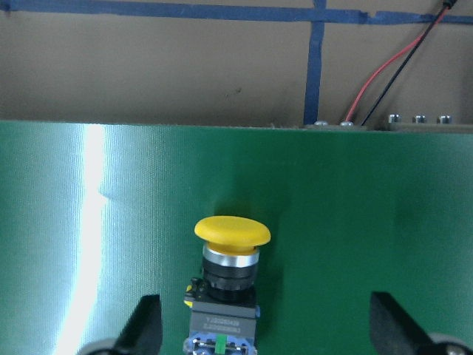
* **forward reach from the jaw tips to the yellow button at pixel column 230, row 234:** 0.7 inches
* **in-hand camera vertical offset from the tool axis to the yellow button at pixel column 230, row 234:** up by 1.1 inches
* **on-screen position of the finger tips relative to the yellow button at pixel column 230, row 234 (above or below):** below
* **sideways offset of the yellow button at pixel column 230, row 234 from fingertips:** left by 0.6 inches
